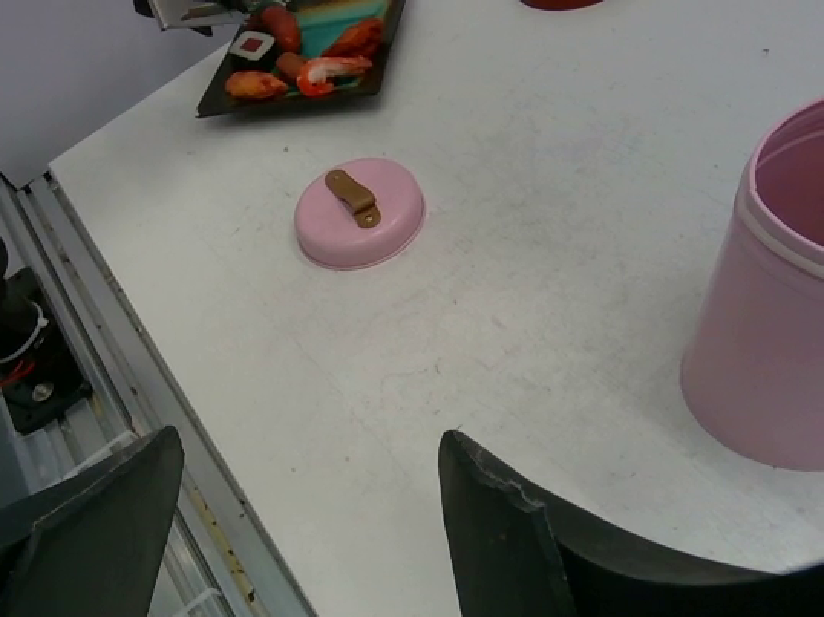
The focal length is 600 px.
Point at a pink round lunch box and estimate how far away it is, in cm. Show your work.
Pixel: (359, 215)
Endpoints: (299, 242), (419, 187)
Span in pixels = sqrt((419 - 299)**2 + (242 - 187)**2) = 132 px
Physical span ~ 10.6 cm
Depth = focal length * physical span / span in pixels = 600 * 10.6 / 132 = 48.2 cm
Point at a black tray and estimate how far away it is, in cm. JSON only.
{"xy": [322, 34], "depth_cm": 66.0}
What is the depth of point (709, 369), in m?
0.314
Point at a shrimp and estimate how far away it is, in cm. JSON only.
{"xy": [314, 83], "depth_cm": 58.4}
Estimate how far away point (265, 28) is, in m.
0.678
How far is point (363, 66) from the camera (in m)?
0.579
